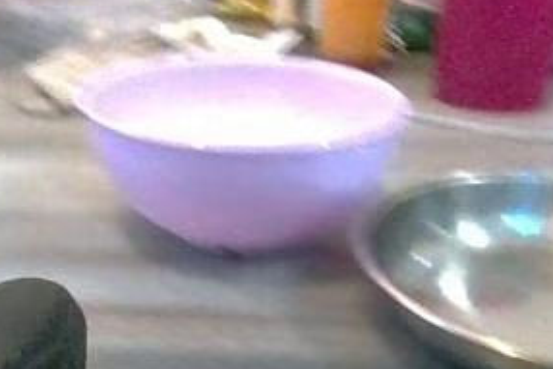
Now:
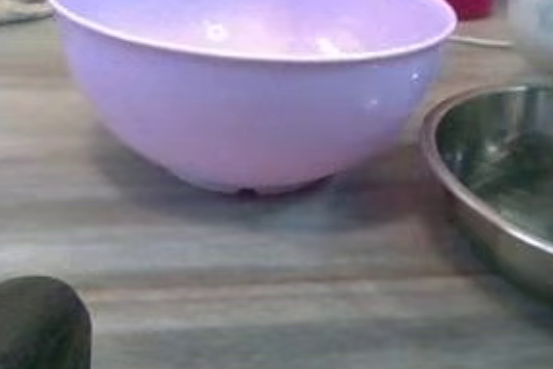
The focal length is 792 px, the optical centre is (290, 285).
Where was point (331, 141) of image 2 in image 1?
[277, 213]
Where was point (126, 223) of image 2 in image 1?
[126, 269]
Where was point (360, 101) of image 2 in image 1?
[293, 182]
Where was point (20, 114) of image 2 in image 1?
[84, 182]
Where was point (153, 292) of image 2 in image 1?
[123, 321]
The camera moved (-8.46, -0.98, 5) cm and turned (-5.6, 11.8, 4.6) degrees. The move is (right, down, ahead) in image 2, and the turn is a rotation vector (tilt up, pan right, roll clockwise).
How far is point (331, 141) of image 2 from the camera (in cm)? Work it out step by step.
Same point in image 1: (277, 213)
Lens distortion: small
Corrected for the turn = (277, 213) rotated by (5.6, -11.8, -4.6) degrees = (100, 139)
Shift in x = 100 - 331 = -231 px
Pixels from centre = 100 - 290 = -190 px
Depth = (focal length * move right - pixels from centre * move ahead) / shift = (792 * (-8.46) - (-190) * 5) / (-231) = (-6700.32 - (-950)) / (-231) = -5750.32 / (-231) = 24.9 cm
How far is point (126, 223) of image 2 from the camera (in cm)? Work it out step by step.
Same point in image 1: (126, 269)
Lens distortion: small
Corrected for the turn = (126, 269) rotated by (5.6, -11.8, -4.6) degrees = (-60, 208)
Shift in x = -60 - 126 = -186 px
Pixels from centre = -60 - 290 = -350 px
Depth = (focal length * move right - pixels from centre * move ahead) / shift = (792 * (-8.46) - (-350) * 5) / (-186) = (-6700.32 - (-1750)) / (-186) = -4950.32 / (-186) = 26.6 cm
